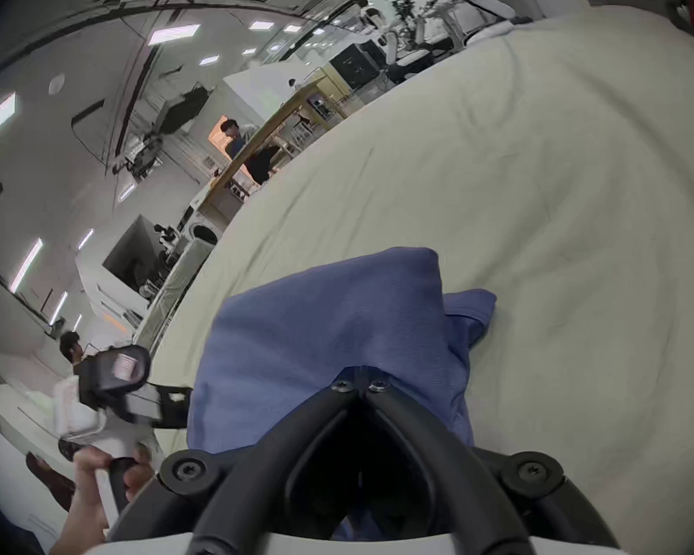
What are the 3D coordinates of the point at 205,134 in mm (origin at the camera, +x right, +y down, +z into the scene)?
(-4491, -4342, 6143)

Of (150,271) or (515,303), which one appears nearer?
(515,303)

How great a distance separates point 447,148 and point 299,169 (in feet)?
1.983

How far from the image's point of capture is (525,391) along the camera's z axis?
0.082 metres

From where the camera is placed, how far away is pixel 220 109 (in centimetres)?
550.9

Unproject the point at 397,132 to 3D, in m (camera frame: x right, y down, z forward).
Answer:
(0.082, -0.240, 0.361)

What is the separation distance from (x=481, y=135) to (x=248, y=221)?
0.767 meters

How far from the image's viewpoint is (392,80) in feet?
8.770

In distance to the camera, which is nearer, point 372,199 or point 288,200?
point 372,199

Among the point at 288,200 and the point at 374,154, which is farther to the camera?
the point at 288,200

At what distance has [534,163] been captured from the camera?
0.139 meters

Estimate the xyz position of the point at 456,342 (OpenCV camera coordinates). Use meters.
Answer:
(0.048, 0.029, 0.101)

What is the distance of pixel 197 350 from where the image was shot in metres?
0.396

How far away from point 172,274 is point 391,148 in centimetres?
201.2

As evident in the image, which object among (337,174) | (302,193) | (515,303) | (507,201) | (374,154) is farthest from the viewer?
(302,193)

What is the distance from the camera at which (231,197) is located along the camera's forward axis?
2.770 meters

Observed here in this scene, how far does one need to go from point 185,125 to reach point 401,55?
6.970m

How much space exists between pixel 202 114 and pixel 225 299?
821.5 centimetres

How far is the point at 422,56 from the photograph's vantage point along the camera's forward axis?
2299mm

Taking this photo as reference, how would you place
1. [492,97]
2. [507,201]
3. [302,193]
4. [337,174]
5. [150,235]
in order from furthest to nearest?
[150,235], [302,193], [337,174], [492,97], [507,201]

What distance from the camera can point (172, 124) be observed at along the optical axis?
4749mm

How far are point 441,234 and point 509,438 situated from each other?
0.448 ft

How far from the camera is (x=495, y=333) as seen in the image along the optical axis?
106mm
